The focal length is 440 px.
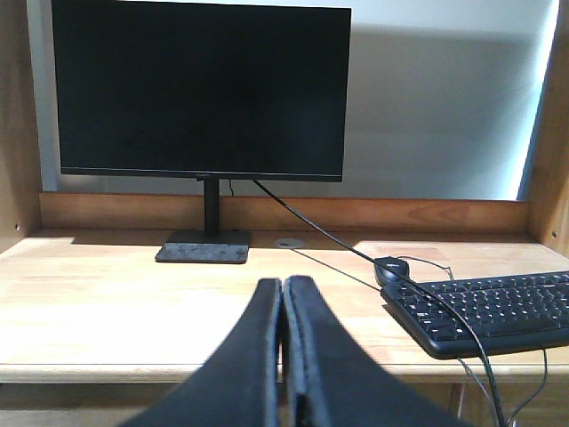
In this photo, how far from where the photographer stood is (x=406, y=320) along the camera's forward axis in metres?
0.615

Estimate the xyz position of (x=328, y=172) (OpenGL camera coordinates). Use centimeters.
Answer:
(8.2, 5.2, -84.5)

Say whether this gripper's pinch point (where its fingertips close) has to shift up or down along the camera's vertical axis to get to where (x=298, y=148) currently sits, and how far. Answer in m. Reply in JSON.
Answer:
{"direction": "up", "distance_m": 0.127}

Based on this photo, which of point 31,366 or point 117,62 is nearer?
point 31,366

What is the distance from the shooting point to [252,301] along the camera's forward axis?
0.323 feet

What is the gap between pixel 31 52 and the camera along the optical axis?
916mm

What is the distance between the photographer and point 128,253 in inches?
33.69

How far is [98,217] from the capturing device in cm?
100.3

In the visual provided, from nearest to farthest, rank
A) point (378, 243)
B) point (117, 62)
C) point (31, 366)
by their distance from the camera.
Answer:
point (31, 366) → point (117, 62) → point (378, 243)

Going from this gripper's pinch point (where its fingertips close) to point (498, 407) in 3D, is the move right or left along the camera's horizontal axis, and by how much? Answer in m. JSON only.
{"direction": "right", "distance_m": 0.242}

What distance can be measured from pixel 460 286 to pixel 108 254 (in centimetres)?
63.4

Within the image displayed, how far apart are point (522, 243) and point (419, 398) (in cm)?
107.9

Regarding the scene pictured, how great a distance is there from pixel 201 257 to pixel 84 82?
38.2cm

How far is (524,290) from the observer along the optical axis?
69.4 centimetres

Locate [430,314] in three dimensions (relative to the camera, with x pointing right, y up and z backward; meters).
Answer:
(0.199, -0.159, -0.611)

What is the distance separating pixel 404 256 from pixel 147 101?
1.923ft

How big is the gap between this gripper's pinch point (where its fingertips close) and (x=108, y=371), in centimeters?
49.7

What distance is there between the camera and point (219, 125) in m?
0.825

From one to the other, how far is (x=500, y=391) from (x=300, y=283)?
55.8 cm

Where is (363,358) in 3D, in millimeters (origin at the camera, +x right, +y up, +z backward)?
(14, -28, -79)

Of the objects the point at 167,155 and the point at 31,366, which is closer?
the point at 31,366

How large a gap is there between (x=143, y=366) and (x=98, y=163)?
17.18 inches

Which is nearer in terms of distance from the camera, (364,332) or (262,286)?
(262,286)

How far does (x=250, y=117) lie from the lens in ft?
2.704

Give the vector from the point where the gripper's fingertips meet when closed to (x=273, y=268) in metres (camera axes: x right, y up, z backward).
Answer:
(-0.023, -0.098, -0.698)

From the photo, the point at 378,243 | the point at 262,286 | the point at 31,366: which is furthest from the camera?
the point at 378,243

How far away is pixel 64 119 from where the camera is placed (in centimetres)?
80.8
